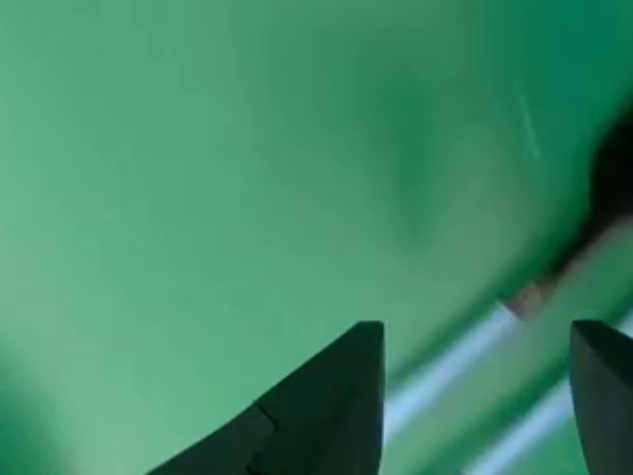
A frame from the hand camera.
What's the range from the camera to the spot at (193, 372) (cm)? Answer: Roughly 15.2 cm
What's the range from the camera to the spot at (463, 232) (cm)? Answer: Roughly 11.9 cm
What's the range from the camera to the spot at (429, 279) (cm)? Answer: Roughly 12.5 cm
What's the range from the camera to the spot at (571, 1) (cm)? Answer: Roughly 9.5 cm
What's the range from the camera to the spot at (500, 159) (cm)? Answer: Roughly 11.0 cm
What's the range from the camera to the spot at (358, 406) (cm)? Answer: Roughly 7.7 cm
